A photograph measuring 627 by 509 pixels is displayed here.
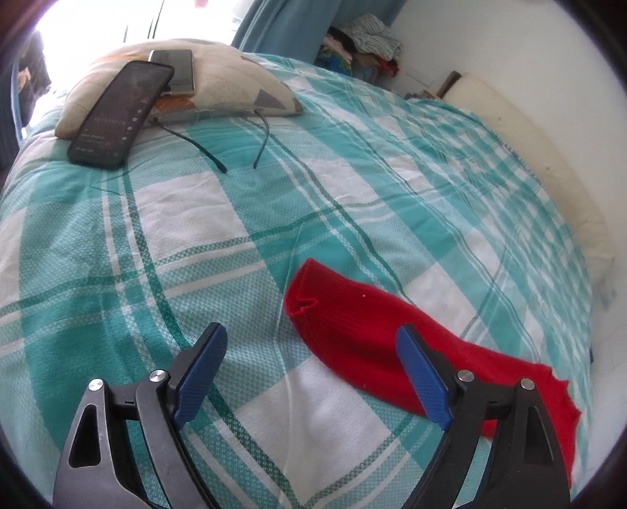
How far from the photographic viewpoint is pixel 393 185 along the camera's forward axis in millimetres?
305

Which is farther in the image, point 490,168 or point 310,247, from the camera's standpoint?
point 490,168

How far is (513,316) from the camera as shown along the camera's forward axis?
245 millimetres

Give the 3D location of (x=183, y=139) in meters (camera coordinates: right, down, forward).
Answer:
(-0.135, -0.128, 0.211)

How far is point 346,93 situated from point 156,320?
617mm

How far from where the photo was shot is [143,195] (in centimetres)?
15.2

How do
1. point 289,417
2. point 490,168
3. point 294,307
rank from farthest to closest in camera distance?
point 490,168
point 294,307
point 289,417

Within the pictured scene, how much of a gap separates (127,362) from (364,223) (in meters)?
0.219

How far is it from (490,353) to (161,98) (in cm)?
47.5

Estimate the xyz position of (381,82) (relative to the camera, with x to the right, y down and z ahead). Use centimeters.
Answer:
(60.6, -152.3, 159.8)

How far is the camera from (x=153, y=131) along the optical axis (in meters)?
0.204

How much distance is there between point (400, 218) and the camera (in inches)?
10.36

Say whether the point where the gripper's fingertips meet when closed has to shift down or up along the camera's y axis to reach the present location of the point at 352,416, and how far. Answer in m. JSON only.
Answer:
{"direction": "down", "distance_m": 0.061}

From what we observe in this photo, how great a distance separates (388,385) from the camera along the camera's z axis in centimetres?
13.8

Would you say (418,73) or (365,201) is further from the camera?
(418,73)

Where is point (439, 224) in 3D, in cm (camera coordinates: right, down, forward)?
(17.1, -4.7, 28.9)

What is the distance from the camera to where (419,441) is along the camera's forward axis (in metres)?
0.121

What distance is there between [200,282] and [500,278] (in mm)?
385

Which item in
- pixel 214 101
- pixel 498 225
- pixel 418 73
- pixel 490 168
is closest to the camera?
pixel 214 101

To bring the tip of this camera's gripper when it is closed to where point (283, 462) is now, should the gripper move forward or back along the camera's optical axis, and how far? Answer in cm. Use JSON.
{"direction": "back", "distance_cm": 3.8}

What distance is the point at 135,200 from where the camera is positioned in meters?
0.146

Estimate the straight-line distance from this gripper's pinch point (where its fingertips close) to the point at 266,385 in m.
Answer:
0.042

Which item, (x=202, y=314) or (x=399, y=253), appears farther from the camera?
(x=399, y=253)

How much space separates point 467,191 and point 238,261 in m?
0.550

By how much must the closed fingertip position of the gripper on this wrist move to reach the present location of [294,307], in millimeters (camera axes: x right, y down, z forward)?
(-10, -6, 16)

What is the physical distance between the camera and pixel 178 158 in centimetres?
19.0

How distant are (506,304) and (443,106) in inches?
57.26
